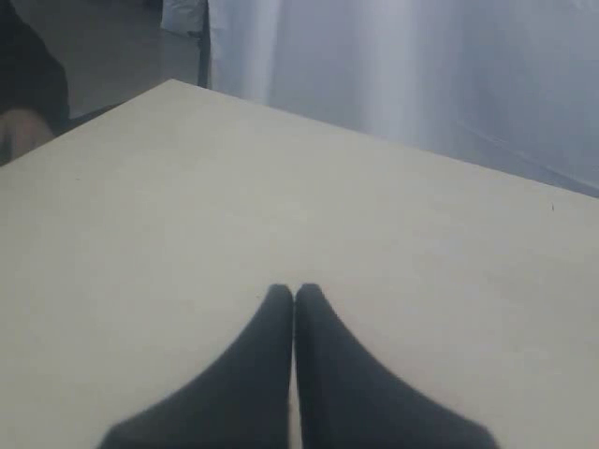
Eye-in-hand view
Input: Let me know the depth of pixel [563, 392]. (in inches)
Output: 13.7 inches
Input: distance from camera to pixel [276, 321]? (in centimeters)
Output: 9.5 centimeters
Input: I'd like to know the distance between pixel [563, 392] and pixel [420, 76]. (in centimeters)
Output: 52.6 centimeters
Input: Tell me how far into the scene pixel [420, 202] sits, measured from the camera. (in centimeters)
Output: 54.1 centimeters
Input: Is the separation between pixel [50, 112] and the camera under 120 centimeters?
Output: yes
